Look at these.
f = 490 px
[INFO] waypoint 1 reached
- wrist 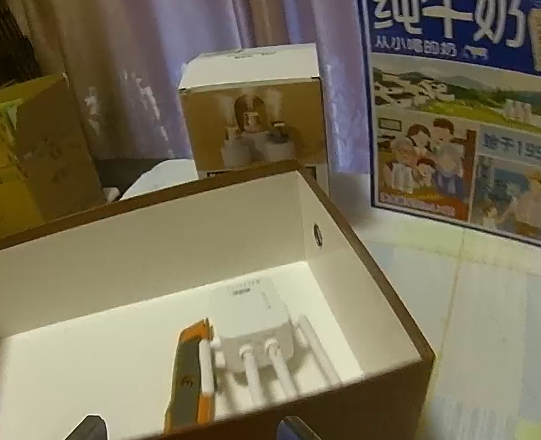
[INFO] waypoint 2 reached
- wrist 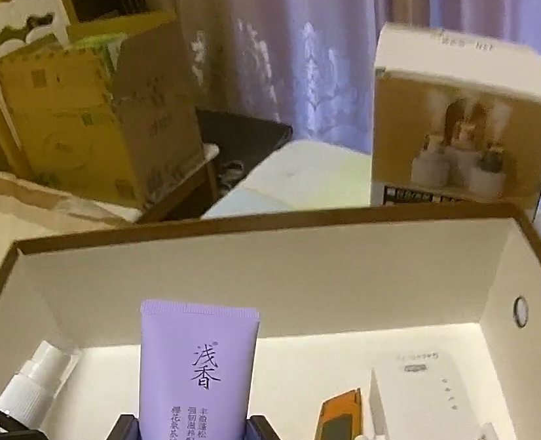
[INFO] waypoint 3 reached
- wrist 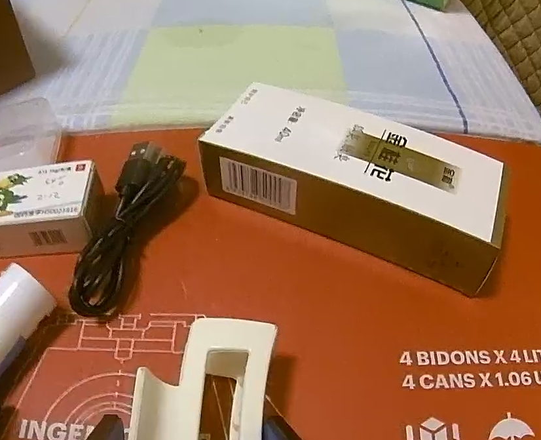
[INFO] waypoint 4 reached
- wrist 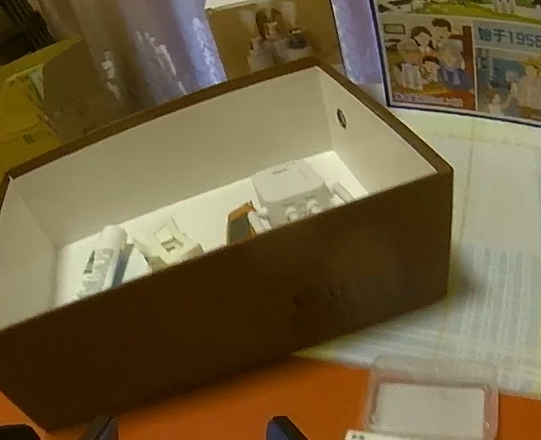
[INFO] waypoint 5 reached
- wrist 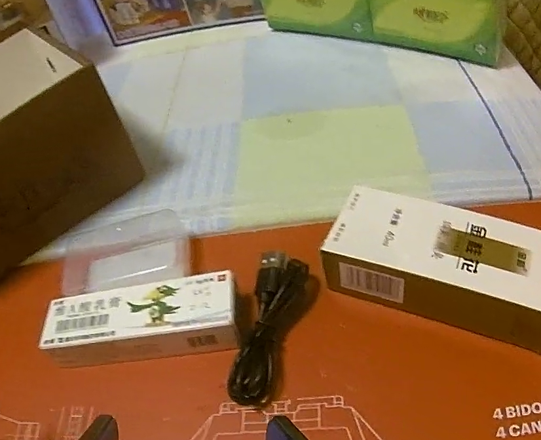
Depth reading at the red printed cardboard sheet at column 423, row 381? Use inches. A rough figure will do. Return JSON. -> {"value_in": 10}
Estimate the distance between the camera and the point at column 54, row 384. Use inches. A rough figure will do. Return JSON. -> {"value_in": 11}
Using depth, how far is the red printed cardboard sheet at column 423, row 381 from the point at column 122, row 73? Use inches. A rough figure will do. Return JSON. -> {"value_in": 19}
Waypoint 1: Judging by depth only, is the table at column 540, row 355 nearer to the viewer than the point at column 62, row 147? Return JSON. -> {"value": true}
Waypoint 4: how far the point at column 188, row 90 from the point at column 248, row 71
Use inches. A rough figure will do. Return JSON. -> {"value_in": 53}
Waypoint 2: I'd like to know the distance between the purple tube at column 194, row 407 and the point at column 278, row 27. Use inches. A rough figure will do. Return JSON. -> {"value_in": 59}
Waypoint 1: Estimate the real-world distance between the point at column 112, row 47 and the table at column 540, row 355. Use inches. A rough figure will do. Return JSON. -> {"value_in": 63}
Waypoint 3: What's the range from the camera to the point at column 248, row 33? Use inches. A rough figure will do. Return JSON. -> {"value_in": 14}
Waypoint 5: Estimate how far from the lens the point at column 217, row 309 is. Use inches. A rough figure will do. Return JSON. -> {"value_in": 11}
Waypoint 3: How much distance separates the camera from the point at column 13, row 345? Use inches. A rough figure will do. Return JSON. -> {"value_in": 7}
